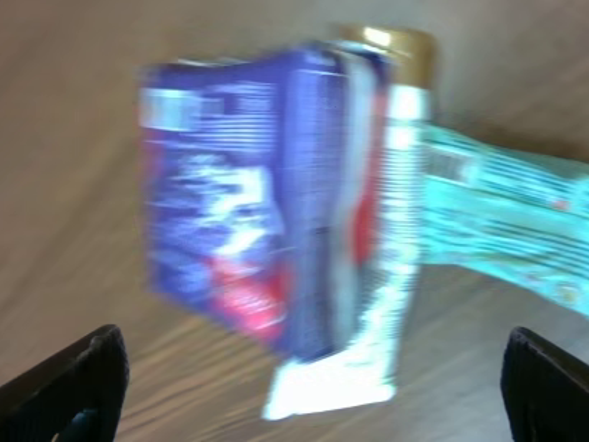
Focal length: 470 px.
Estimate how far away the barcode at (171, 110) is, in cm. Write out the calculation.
Real span ≈ 1.9 cm
Opposite edges: (171, 89), (171, 129)
Apparent span = 129 − 89 = 40 px
Distance from the camera = focal length × real span ÷ apparent span = 470 × 1.9 ÷ 40 = 22.3 cm
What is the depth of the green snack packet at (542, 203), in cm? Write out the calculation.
Real span ≈ 6.7 cm
Opposite edges: (524, 288), (552, 157)
Apparent span = √((552 − 524)² + (288 − 157)²) = 134 px
Distance from the camera = focal length × real span ÷ apparent span = 470 × 6.7 ÷ 134 = 23.5 cm
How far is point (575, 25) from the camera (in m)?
0.227
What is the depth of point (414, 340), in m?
0.274
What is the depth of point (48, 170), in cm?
32.0
